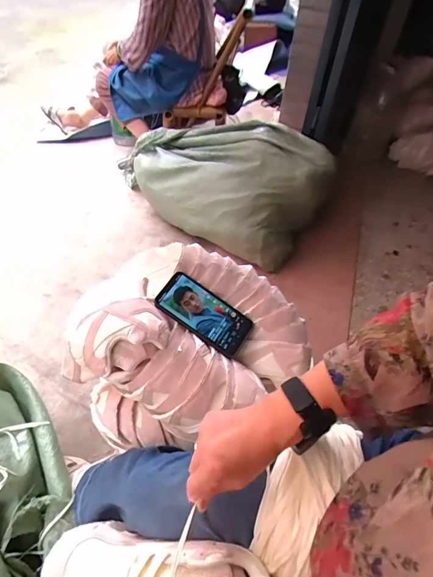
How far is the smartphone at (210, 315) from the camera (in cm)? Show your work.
Edges: (164, 286), (244, 344)
Actual size parallel to the image plane ≈ 16.8 cm
Size in pixels = √((244 - 164)² + (344 - 286)²) = 99 px
Focal length ≈ 360 px
Distance from the camera = focal length × actual size / size in pixels = 360 × 16.8 / 99 = 61.1 cm
